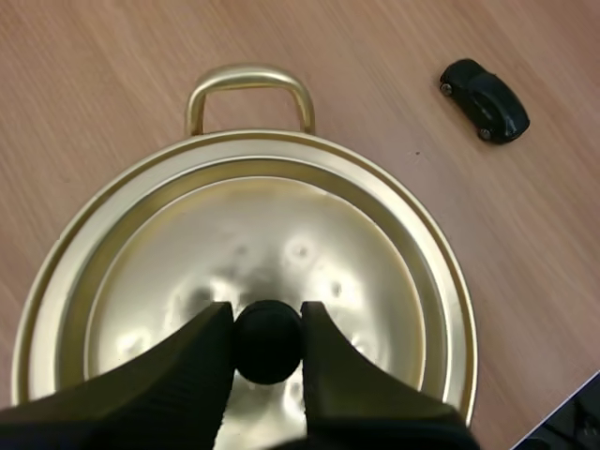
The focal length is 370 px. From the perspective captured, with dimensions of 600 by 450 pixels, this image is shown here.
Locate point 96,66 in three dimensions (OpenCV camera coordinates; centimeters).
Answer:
(-13.4, -10.1, 23.0)

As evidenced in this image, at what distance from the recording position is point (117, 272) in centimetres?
14.1

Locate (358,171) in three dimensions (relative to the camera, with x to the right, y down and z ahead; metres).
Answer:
(0.022, -0.023, 0.158)

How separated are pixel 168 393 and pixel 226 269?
73 millimetres

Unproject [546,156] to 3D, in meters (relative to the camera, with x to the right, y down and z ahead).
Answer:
(0.171, -0.049, 0.258)

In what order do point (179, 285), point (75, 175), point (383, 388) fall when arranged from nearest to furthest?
point (383, 388) → point (179, 285) → point (75, 175)

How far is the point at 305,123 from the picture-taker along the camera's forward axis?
15.8 centimetres

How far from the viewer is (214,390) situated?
0.103m

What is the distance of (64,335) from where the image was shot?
0.130 metres

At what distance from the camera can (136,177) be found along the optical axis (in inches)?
5.61

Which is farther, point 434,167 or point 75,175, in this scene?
point 434,167

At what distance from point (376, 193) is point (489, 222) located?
0.123m

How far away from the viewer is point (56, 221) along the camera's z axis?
0.207 meters

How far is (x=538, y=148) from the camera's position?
10.17 inches

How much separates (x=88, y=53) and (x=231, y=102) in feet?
0.315

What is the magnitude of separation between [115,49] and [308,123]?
0.534ft

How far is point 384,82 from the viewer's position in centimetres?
25.4

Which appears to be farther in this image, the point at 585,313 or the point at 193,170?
the point at 585,313

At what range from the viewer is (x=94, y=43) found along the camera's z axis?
234mm

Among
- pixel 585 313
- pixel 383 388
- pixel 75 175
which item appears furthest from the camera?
pixel 585 313

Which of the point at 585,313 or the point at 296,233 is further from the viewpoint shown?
the point at 585,313

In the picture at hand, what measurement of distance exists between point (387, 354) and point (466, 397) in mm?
36

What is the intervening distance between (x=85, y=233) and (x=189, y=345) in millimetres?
77
